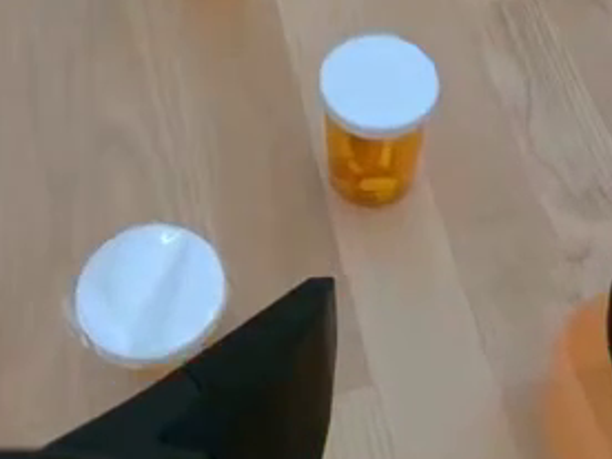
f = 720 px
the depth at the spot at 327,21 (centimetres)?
Looks like 36.3 centimetres.
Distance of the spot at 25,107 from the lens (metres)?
Roughly 0.344 metres from the viewpoint.
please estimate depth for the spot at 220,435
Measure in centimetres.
Estimated at 6.4 centimetres.
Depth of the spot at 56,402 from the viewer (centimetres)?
It's about 28.3 centimetres away.
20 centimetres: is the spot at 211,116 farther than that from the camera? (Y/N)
Y
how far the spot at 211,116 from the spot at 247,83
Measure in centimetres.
roughly 2.5 centimetres
